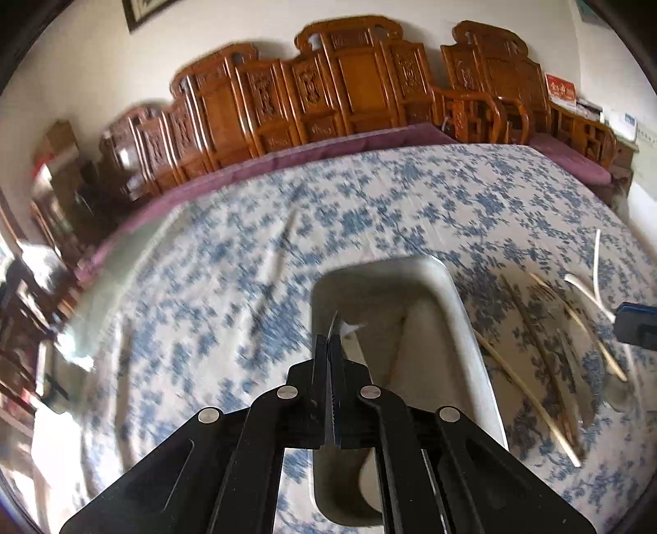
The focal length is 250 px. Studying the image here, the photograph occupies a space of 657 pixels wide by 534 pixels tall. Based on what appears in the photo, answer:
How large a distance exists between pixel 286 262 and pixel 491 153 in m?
0.56

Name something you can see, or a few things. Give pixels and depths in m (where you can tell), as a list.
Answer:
- thin shiny utensil (335, 325)
- tray (464, 329): 0.172 m
- white spoon (587, 292)

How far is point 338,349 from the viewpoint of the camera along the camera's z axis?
0.11m

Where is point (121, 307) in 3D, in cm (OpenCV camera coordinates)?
(-40.5, 5.3, 37.0)

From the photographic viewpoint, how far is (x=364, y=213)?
0.38 m

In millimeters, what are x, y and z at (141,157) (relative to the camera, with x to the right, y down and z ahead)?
(-1130, -744, 1085)

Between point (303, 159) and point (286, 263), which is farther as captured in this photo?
point (303, 159)

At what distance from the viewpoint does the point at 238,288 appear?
1.071ft

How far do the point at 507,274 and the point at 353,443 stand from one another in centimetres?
28.0

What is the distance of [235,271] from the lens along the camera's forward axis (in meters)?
0.35

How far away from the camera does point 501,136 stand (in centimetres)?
55.5

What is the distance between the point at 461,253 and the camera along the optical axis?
284mm

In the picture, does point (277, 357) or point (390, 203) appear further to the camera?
point (390, 203)

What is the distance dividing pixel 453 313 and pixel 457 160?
0.43 m

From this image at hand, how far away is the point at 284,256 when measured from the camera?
0.35 metres

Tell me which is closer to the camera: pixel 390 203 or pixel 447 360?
pixel 447 360

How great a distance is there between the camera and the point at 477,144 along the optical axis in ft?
1.70

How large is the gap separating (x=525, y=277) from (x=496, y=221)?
112 millimetres
